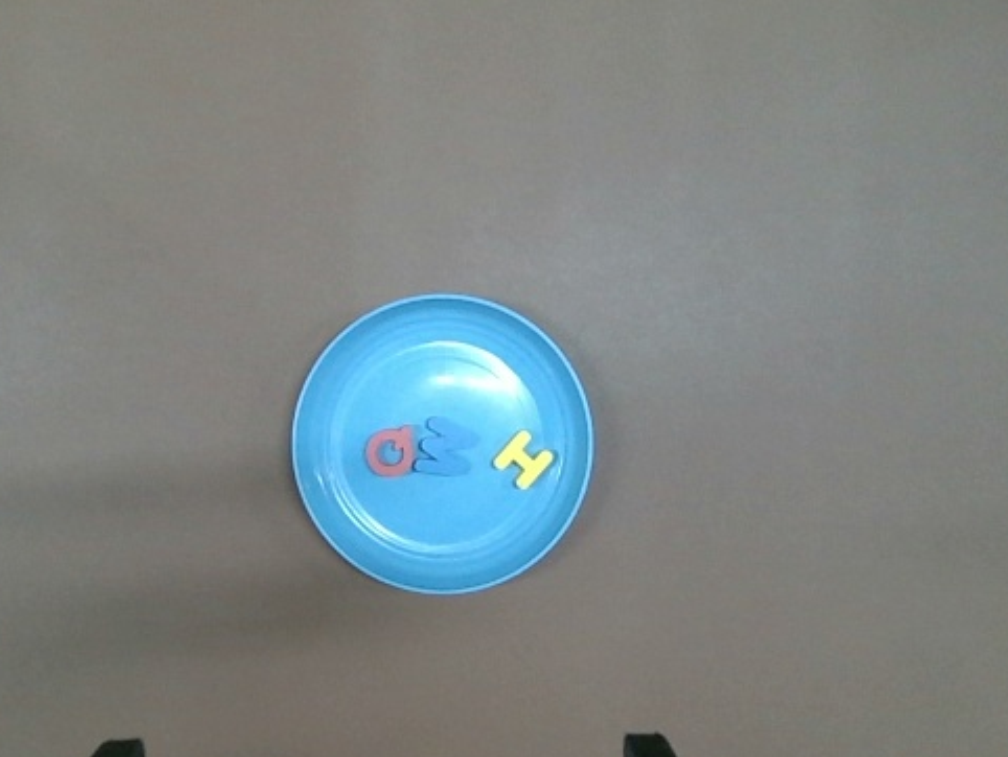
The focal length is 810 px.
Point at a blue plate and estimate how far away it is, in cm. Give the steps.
Position in the image: (444, 440)
Edge pixels: (293, 444), (592, 444)
Size in pixels = 592 - 293 = 299 px
Physical size ≈ 19.7 cm
Distance = focal length · physical size / size in pixels = 810 · 19.7 / 299 = 53.4 cm
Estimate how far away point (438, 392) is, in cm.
54.5
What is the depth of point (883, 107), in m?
0.527
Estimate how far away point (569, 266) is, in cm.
54.2
